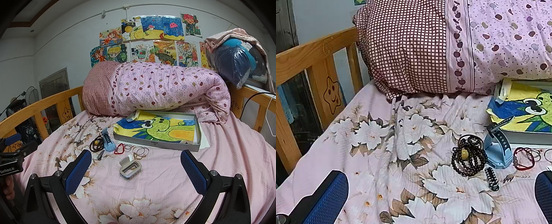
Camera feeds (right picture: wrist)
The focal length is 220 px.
If I drew a straight line from point (x=430, y=27) to point (x=484, y=85), how long would it be?
1. 12.4 cm 2. 21.8 cm
-> 2
How far into the scene is point (x=352, y=139), counting from the camera?
1. 81.5 cm 2. 27.4 cm 3. 47.3 cm
-> 3
How long would a straight line from point (x=378, y=51) to point (x=378, y=26) be?
1. 4.6 cm 2. 8.1 cm 3. 2.6 cm 4. 14.2 cm
-> 2
Which is closest to the camera between point (x=351, y=94) and point (x=468, y=7)?
1. point (x=351, y=94) 2. point (x=468, y=7)
-> 2
Straight-line distance, point (x=352, y=139) to point (x=351, y=94)?
1. 461.0 cm 2. 100.4 cm 3. 215.2 cm
-> 2
From the camera, how far is point (x=484, y=85)?
1. 58.2 cm 2. 90.9 cm
-> 1
Determine whether point (x=378, y=26) is located at a distance greater than 200 cm from the camera.
1. Yes 2. No
-> 2
How far away does point (x=430, y=27) sit from the point where this was shot?
1. 57.0 cm 2. 95.8 cm 3. 270.9 cm 4. 161.1 cm
-> 1
